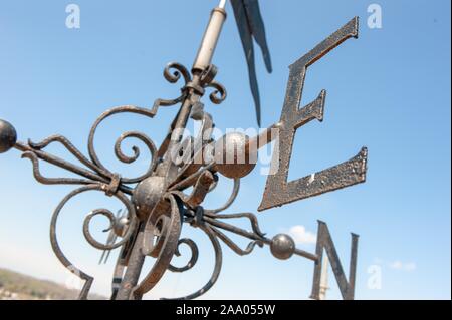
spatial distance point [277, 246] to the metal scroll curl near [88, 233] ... 13 in
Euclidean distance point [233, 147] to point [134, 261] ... 11 in
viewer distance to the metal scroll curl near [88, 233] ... 29 in
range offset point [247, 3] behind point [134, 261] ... 12 in
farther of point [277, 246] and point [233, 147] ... point [277, 246]
